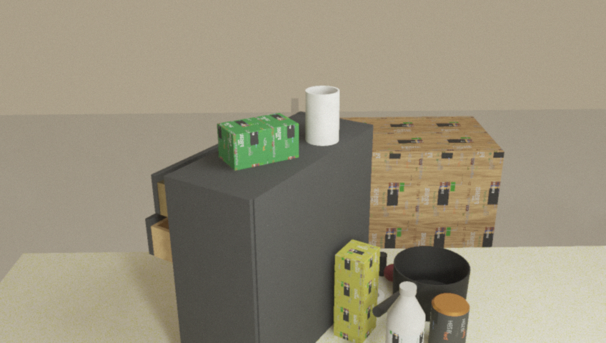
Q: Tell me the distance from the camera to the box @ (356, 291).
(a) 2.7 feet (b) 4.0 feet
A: (b)
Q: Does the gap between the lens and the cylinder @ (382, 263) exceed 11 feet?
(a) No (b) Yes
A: (a)
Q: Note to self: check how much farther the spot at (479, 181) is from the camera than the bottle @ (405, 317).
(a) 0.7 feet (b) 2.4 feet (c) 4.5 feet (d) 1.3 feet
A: (c)
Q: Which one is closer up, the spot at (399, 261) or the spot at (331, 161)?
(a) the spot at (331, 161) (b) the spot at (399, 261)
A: (a)
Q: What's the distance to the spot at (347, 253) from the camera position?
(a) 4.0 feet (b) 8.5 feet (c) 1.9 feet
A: (a)
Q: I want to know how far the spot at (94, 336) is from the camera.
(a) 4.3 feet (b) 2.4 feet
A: (a)
